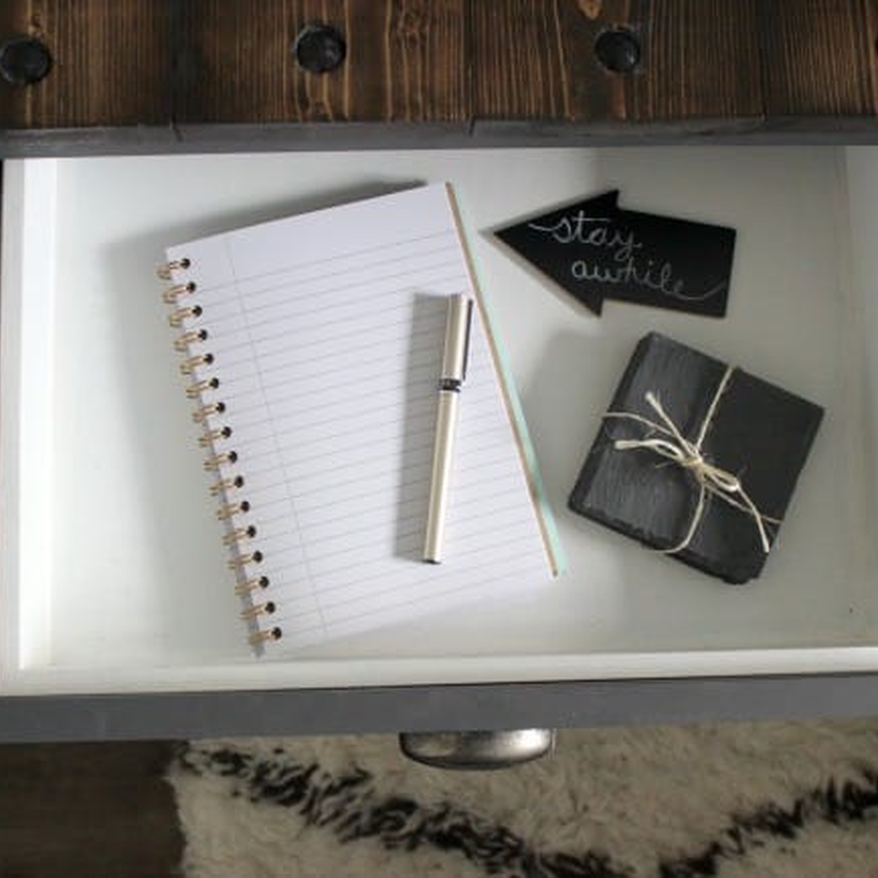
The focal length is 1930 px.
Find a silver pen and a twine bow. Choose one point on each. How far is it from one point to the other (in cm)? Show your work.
Silver pen: pixel (448, 419), depth ~ 97.7 cm
Twine bow: pixel (694, 464), depth ~ 98.3 cm
Gap across the image ~ 12.8 cm
Depth gap = 98.3 - 97.7 = 0.6 cm
Total distance = sqrt(gap across the image**2 + depth gap**2) = sqrt(12.8**2 + 0.6**2) = 12.8 cm
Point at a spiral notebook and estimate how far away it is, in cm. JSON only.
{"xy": [350, 419], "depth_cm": 98.9}
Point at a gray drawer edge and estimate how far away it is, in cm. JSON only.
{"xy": [466, 711], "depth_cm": 91.5}
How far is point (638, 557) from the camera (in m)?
1.000
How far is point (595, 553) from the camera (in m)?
1.000
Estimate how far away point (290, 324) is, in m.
0.993
